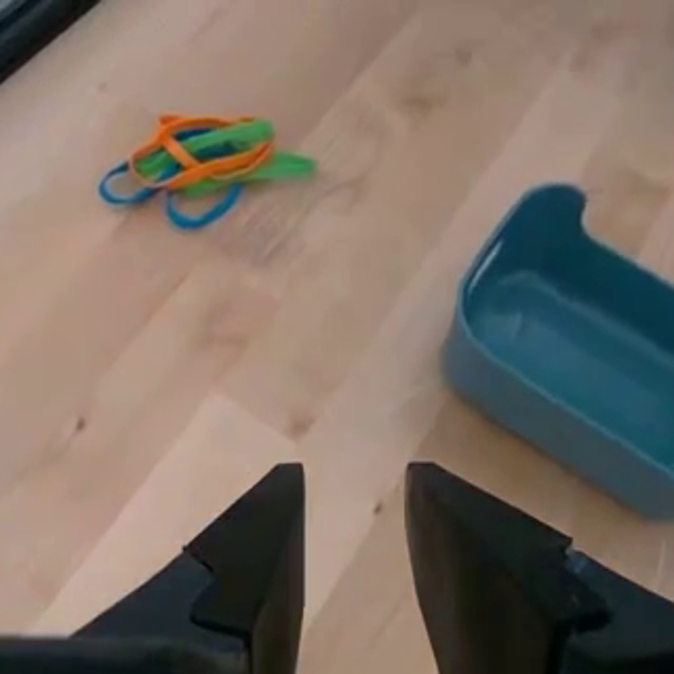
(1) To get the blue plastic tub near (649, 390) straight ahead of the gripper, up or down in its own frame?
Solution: down
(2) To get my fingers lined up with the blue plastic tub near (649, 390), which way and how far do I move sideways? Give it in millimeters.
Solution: right by 165
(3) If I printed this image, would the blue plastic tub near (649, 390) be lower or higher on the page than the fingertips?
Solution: higher
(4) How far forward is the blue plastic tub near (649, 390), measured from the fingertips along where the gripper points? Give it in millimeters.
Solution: 217
